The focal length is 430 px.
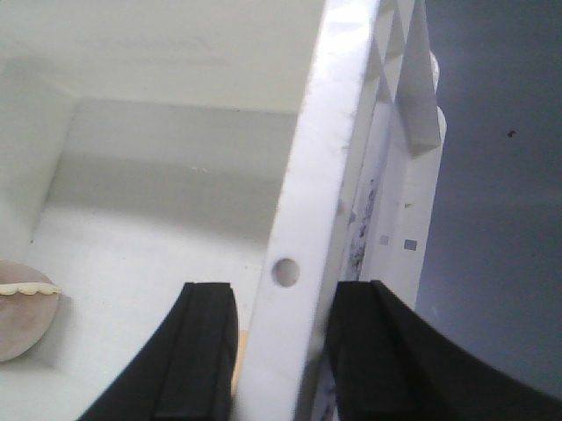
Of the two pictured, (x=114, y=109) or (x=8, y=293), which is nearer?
(x=8, y=293)

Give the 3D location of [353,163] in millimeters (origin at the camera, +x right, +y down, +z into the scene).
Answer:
(17, -8, 106)

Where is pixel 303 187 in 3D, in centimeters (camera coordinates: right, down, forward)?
(0.5, -0.2, 9.9)

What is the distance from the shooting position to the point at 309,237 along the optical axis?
0.095 metres

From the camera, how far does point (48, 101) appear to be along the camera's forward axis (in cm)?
44.4

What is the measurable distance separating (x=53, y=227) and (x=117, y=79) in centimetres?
16.4

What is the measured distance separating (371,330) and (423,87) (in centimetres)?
18.5

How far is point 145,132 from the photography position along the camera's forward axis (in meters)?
0.420

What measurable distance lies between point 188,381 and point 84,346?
0.344 meters

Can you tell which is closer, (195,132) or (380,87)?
(380,87)

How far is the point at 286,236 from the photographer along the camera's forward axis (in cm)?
9.5

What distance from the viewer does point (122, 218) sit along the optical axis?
399 millimetres

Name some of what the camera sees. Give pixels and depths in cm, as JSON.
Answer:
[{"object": "pink-brown plush toy", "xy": [22, 320], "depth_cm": 33.9}]

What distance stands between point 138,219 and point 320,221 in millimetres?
326

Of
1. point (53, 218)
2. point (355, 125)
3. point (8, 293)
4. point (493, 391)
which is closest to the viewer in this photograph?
point (493, 391)

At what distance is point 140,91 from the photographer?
0.408 m

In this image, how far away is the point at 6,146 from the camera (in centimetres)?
40.2

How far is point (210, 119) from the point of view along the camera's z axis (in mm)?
401
